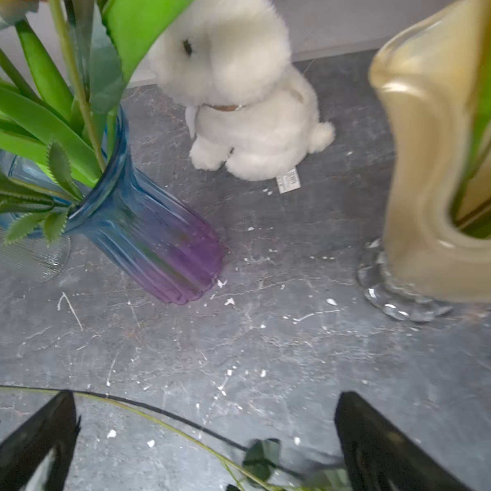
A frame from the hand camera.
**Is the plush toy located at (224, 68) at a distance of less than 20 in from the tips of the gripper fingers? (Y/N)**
Y

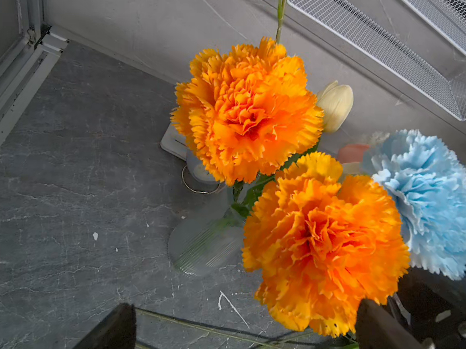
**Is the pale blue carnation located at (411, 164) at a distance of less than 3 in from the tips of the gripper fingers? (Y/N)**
N

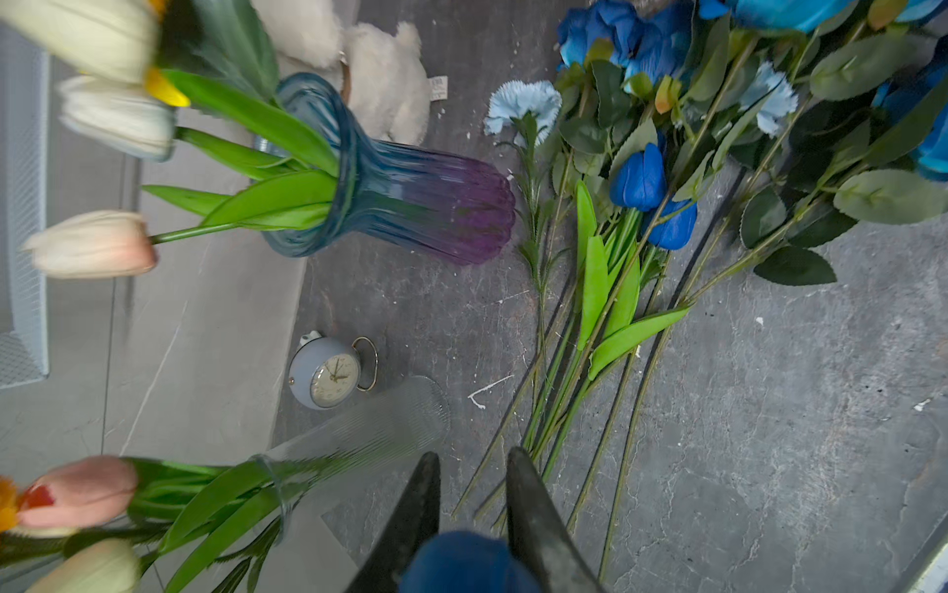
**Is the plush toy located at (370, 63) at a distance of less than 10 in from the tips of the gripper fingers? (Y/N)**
N

